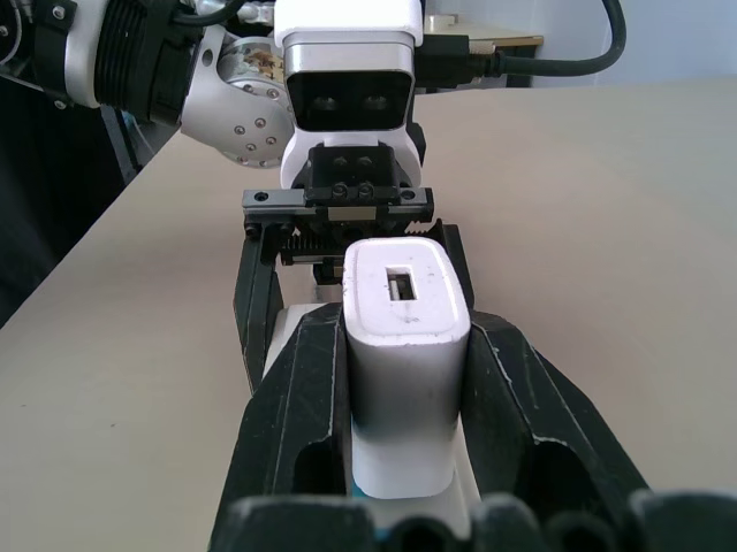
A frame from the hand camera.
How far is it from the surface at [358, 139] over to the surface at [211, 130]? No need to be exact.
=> Around 4 inches
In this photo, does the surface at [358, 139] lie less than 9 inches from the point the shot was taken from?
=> Yes
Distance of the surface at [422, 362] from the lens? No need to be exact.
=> Around 3 inches
